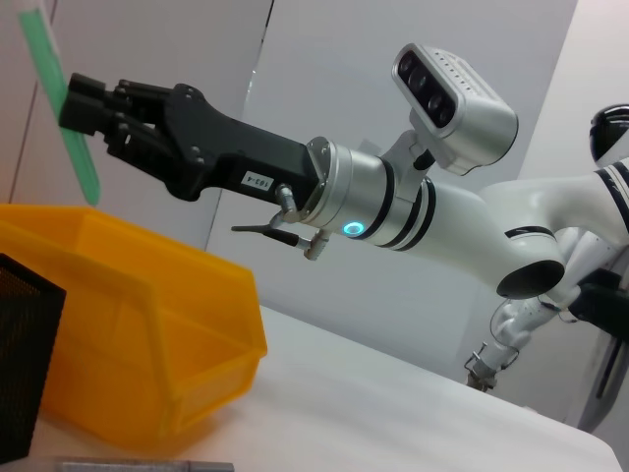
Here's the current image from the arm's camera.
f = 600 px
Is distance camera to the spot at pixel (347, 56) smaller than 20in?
no

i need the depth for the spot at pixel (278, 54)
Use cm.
87.3cm

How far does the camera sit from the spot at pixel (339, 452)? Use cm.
50.1cm

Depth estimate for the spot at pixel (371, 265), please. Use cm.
86.7cm

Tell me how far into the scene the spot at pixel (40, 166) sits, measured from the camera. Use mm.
543mm

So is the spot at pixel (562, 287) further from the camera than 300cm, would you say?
no

